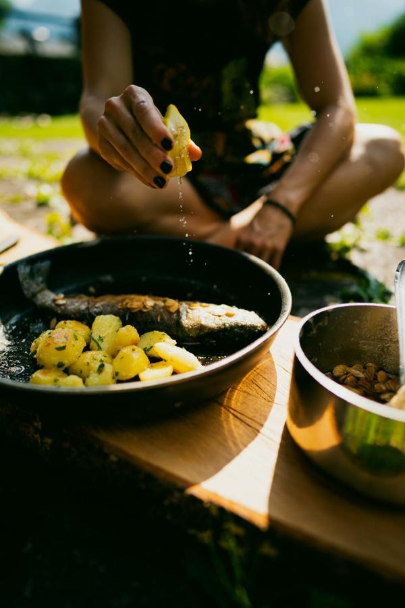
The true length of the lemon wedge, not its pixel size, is 7 centimeters.
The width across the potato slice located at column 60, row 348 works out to 3 centimeters.
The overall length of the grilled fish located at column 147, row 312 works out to 26 centimeters.
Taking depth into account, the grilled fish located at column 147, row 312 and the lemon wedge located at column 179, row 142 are 18 centimeters apart.
